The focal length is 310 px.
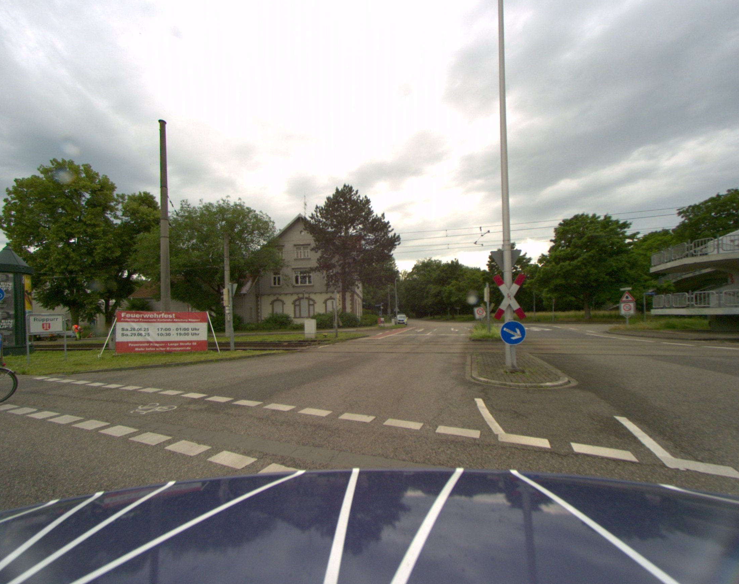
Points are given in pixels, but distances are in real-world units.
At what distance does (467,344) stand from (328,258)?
23.1m

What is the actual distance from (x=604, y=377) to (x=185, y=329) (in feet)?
49.0

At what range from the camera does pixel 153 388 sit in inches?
278

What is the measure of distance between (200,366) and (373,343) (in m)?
10.7

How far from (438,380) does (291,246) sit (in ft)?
120

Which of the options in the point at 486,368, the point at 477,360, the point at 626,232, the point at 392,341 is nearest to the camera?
the point at 486,368

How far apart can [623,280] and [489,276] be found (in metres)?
16.1

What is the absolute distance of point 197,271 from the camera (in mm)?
34148

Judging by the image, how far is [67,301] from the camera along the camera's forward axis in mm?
38192

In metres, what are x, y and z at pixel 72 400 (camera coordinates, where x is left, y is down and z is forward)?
(6.32, 2.29, 6.09)

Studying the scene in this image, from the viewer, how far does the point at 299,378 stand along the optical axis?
795 centimetres

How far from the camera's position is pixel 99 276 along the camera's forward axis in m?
37.3

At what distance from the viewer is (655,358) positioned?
1133 cm

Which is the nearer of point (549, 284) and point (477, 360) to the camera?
point (477, 360)

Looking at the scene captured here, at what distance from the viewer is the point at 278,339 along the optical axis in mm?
22414

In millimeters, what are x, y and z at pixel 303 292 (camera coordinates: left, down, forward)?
(8847, 131, 40484)

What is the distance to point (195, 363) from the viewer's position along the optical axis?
10.6 meters

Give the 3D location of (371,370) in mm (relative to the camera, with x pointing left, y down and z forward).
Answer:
(-51, 2385, 9210)

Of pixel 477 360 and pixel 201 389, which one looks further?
pixel 477 360

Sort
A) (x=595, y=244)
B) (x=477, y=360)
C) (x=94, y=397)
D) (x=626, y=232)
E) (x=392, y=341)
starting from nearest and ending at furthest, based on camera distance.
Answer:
(x=94, y=397) < (x=477, y=360) < (x=392, y=341) < (x=595, y=244) < (x=626, y=232)

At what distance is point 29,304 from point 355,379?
17618mm

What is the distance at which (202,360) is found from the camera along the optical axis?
1133 cm

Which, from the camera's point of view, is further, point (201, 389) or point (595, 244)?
point (595, 244)
